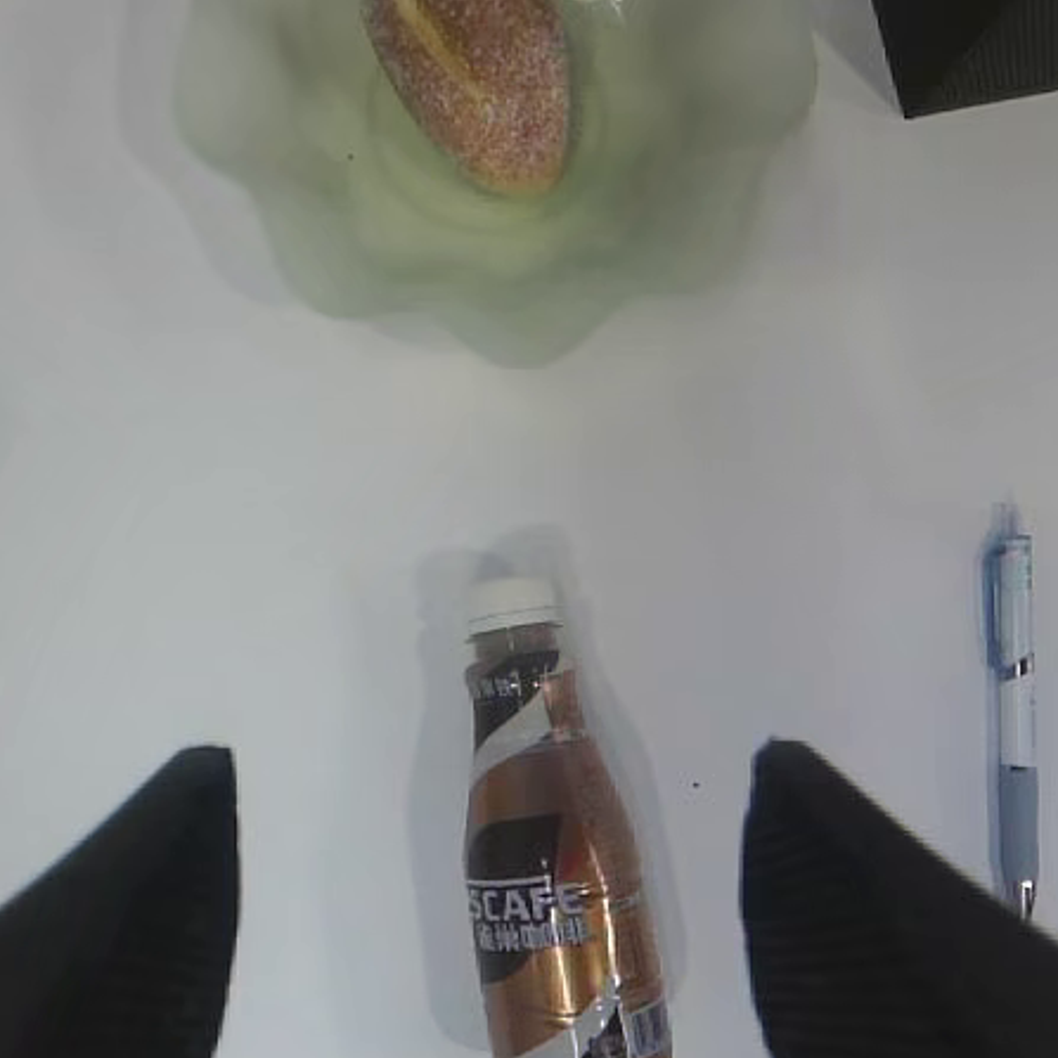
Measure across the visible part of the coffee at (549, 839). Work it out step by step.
True span ≈ 5.5 cm
Edge pixels: (465, 854), (630, 825)
Span in the image = √((630 - 465)² + (854 - 825)²) = 168 px
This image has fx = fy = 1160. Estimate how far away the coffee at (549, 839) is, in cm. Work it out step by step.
Depth = focal length · true span / span in the image = 1160 · 5.5 / 168 = 38.0 cm
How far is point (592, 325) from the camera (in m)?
0.444
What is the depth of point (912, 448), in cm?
44.3
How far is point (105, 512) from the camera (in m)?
0.427
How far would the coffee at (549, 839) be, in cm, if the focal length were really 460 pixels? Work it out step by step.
Depth = focal length · true span / span in the image = 460 · 5.5 / 168 = 15.1 cm
